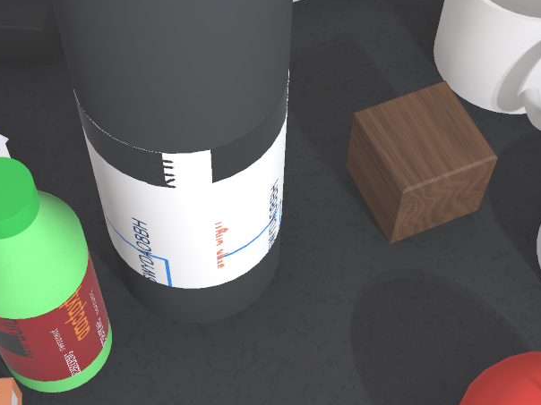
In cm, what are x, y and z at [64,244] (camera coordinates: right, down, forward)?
(-8.5, 1.7, 40.4)

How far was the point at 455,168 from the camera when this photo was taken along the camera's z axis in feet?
1.628

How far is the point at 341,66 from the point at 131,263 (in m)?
0.200

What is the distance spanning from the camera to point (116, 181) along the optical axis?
0.410 m

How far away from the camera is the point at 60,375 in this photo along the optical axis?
470 mm

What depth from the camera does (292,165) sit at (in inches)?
22.06

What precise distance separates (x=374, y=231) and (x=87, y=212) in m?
0.158

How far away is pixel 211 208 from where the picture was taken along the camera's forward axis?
41.4 cm

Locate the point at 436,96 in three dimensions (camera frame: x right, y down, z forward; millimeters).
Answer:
(87, -56, 520)

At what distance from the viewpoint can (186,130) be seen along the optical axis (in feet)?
1.195

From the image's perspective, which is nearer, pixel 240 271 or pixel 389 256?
pixel 240 271

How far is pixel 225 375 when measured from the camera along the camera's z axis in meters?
0.494

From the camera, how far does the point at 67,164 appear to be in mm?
558

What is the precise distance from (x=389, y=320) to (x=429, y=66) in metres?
0.172

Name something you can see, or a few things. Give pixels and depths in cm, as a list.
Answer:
- block [418, 161]: 49.8 cm
- mug [513, 45]: 53.3 cm
- bottle [30, 276]: 39.6 cm

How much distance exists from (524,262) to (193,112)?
0.814 ft
